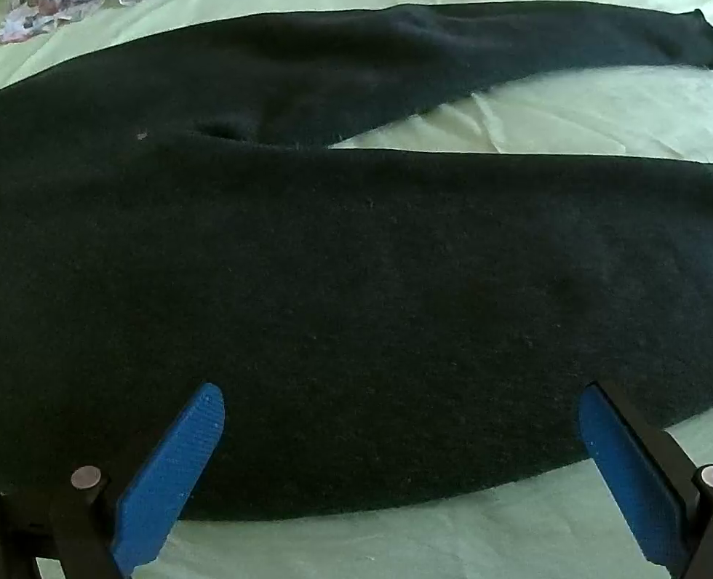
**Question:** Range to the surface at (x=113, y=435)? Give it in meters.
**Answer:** approx. 0.130 meters

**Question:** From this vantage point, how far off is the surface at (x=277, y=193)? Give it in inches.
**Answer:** approx. 7.3 inches

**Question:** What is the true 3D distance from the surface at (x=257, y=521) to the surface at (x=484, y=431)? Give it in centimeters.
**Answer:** approx. 7.6 centimeters

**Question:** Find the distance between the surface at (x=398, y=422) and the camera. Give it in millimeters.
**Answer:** approx. 134 millimeters

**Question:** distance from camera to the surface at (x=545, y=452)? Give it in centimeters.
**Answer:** approx. 12.6 centimeters

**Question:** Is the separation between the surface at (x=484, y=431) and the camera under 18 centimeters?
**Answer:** yes

